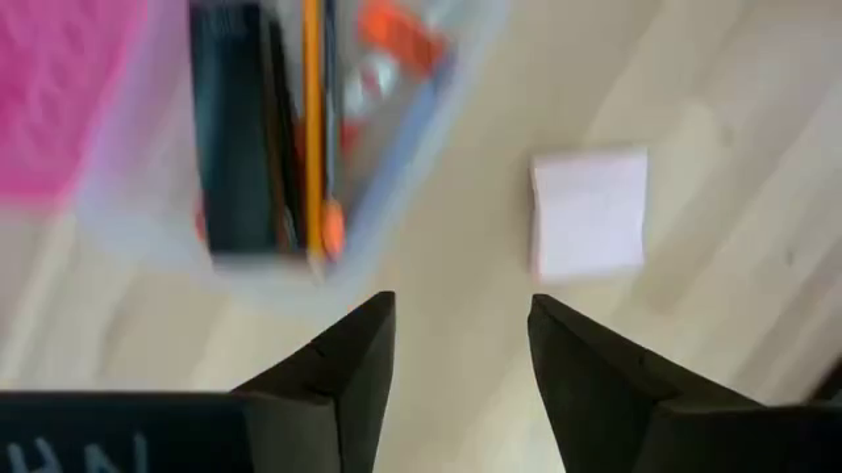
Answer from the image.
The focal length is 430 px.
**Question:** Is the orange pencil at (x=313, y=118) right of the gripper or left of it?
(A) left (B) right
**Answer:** A

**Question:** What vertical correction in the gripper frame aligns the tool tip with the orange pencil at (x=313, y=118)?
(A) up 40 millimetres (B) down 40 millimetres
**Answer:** A

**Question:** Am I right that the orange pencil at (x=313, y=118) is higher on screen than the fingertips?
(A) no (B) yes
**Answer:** B

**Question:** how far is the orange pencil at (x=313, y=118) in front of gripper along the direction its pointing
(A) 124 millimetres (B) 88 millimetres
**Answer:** A

